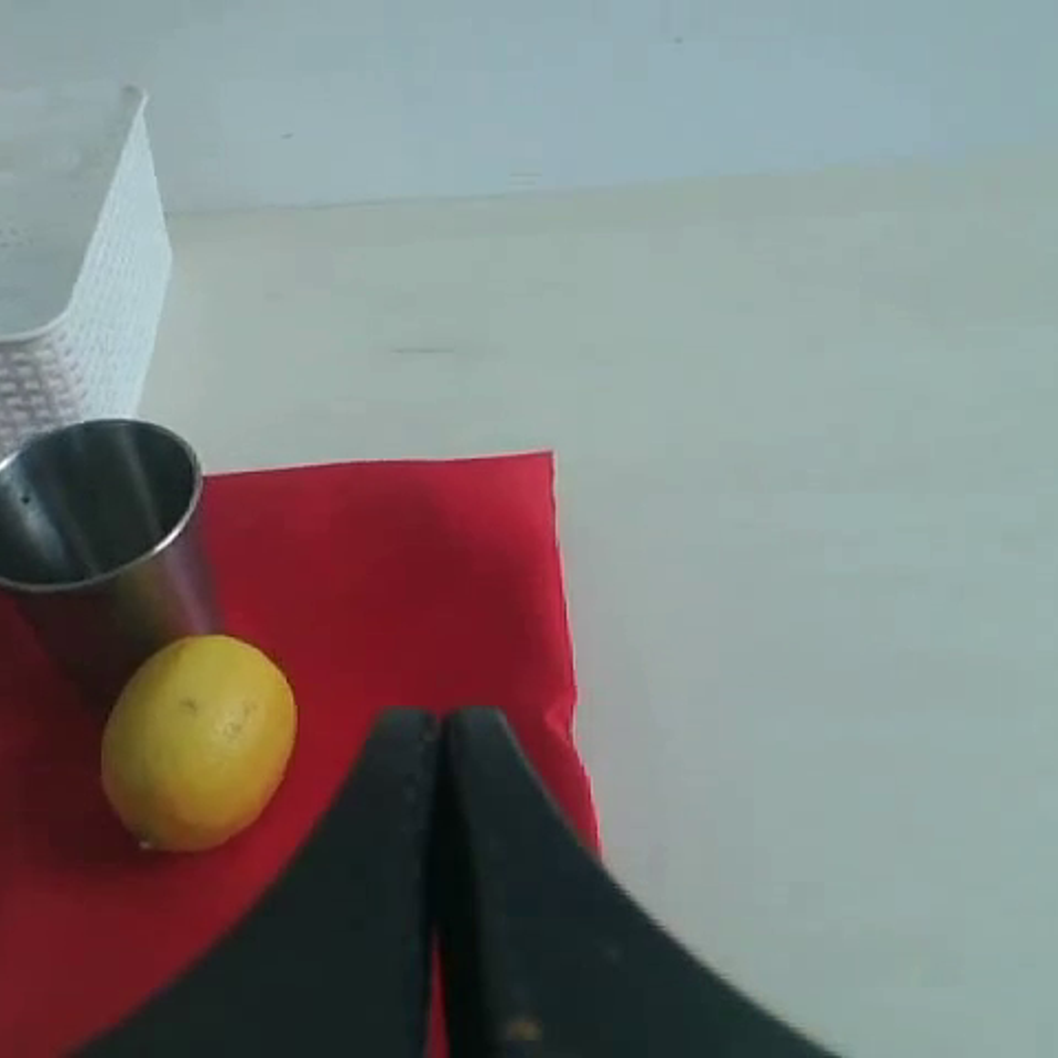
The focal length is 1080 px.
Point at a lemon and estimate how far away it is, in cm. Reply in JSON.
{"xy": [199, 737], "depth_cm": 31.8}
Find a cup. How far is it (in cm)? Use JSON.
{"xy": [80, 523], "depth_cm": 40.1}
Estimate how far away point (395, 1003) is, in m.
0.065
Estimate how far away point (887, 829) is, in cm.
33.7
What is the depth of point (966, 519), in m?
0.422
